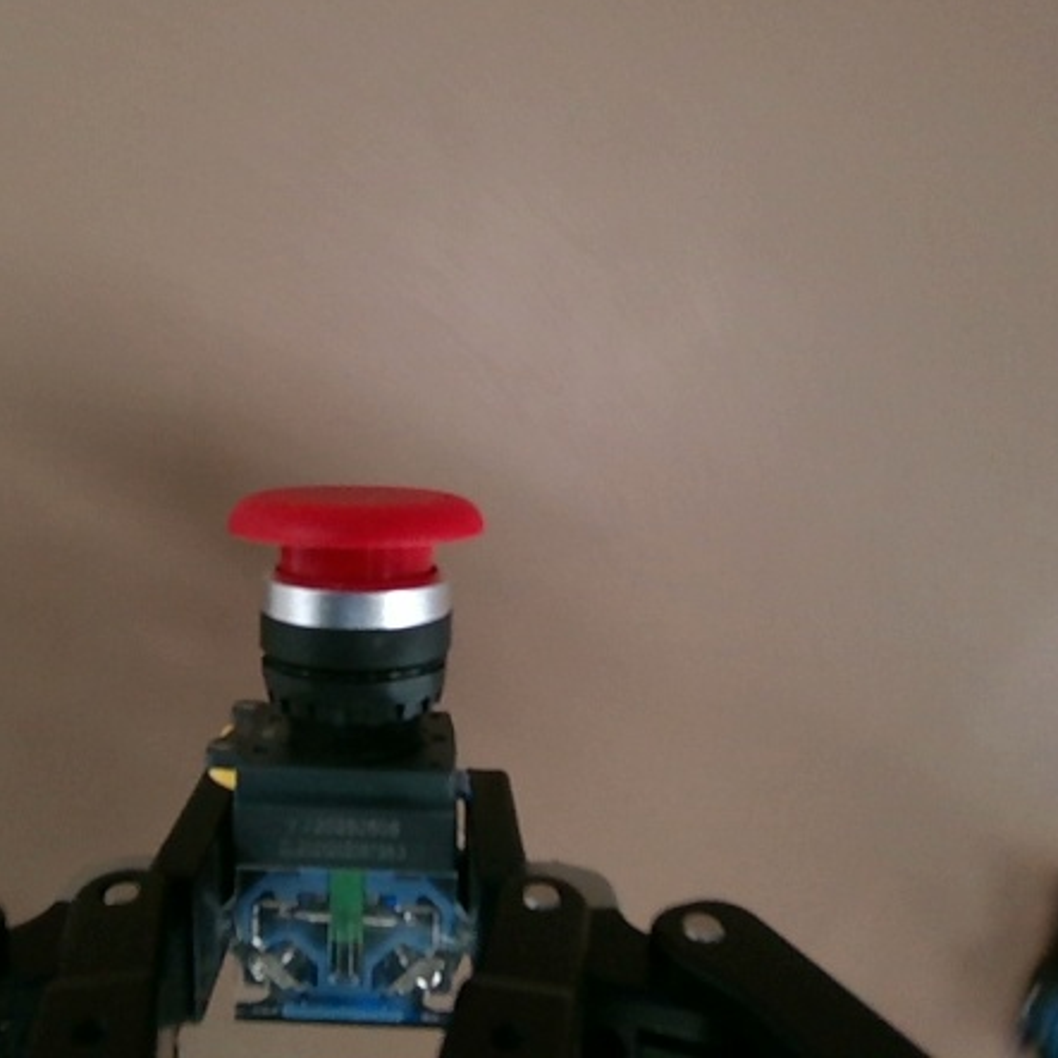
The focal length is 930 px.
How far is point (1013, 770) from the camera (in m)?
0.350
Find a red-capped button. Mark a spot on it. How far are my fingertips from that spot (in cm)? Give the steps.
Where the fingertips would meet: pixel (360, 825), depth: about 16.4 cm
Red-capped button: pixel (359, 538), depth: about 14.3 cm
Ahead = object depth - fingertip depth = 14.3 - 16.4 = -2.1 cm
Right of the fingertips: about 0.1 cm
Down from the fingertips: about -5.2 cm
Distance = sqrt(ahead^2 + right^2 + down^2) = sqrt((-2.1)^2 + 0.1^2 + (-5.2)^2) = 5.6 cm
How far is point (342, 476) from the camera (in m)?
0.328
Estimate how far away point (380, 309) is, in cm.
31.9
